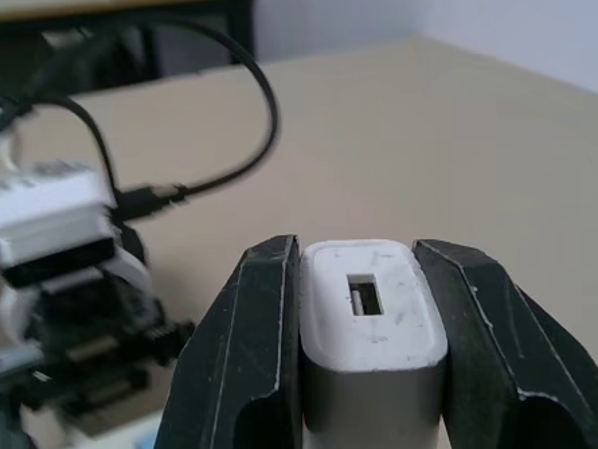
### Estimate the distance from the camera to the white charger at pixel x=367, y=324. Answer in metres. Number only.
0.080

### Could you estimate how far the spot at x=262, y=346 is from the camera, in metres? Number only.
0.064

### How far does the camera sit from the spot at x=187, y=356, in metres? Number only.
0.066

